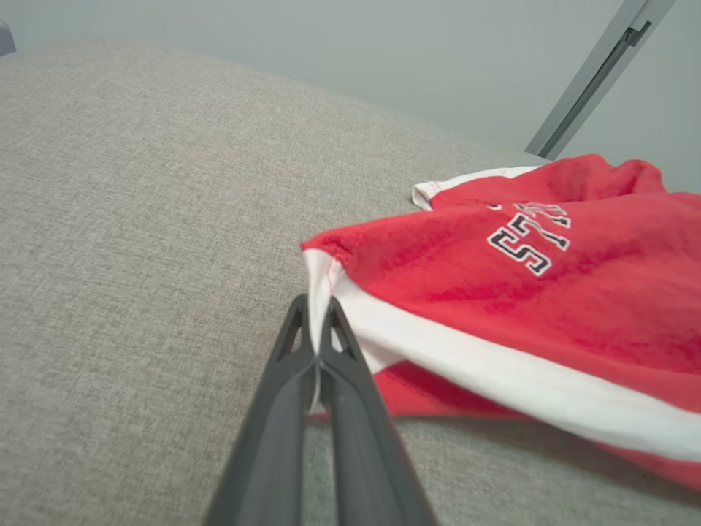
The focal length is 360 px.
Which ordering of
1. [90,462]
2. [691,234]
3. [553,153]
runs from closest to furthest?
[90,462] → [691,234] → [553,153]

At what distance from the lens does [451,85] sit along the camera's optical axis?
60.6 centimetres

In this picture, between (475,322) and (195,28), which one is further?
(195,28)

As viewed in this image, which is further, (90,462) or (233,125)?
(233,125)

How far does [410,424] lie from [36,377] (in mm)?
123

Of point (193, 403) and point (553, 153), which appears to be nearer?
point (193, 403)

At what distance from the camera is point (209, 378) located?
0.115 m

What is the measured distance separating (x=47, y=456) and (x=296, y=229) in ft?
0.413

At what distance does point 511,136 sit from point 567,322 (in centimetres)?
59.5

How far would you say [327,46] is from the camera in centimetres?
57.8

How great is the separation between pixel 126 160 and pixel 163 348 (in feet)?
0.389

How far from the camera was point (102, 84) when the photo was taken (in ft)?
0.796

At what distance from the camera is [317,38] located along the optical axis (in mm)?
571

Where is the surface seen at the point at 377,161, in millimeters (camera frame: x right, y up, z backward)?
(19, 69, -251)

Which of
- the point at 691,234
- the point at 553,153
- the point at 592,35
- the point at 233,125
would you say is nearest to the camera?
the point at 691,234

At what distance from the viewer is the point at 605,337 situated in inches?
5.88

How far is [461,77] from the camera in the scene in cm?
59.9

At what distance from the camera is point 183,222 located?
160mm

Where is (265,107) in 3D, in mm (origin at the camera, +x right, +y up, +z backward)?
(-65, 120, -275)

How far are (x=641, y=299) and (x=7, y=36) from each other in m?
0.968

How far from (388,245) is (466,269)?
3.6cm

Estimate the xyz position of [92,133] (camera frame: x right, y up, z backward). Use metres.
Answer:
(-0.146, 0.074, -0.193)

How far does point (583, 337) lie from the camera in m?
0.148
